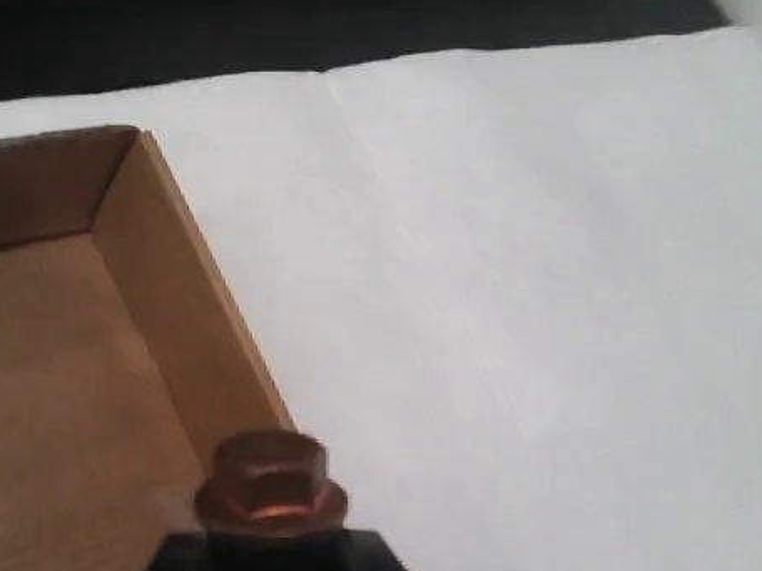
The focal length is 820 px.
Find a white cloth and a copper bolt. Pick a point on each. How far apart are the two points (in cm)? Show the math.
White cloth: at (508, 266), depth ≈ 29.1 cm
Copper bolt: at (268, 488), depth ≈ 10.3 cm
Difference across the image ≈ 9.9 cm
Depth difference = 29.1 - 10.3 = 18.8 cm
Distance = √(difference across the image² + depth difference²) = √(9.9² + 18.8²) = 21.2 cm
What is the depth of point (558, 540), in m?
0.255
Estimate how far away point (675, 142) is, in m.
0.361
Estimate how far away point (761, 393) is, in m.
0.324
